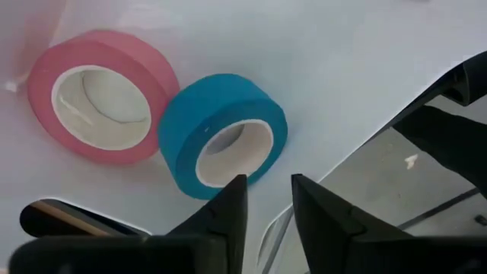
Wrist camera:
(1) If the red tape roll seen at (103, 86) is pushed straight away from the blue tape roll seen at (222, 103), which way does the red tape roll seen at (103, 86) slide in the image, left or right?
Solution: Left
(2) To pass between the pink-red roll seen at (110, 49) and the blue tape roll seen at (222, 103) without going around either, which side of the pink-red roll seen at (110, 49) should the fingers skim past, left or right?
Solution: Right
